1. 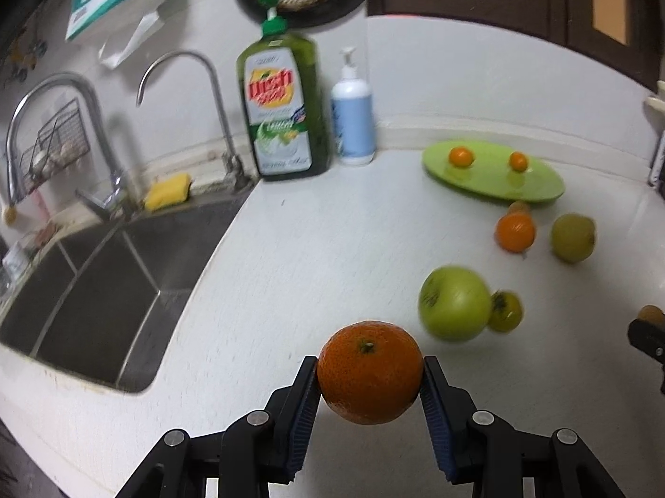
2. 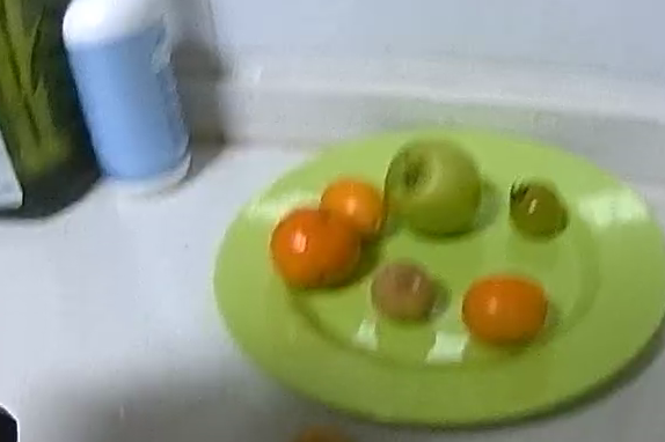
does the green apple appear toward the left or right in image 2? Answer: right
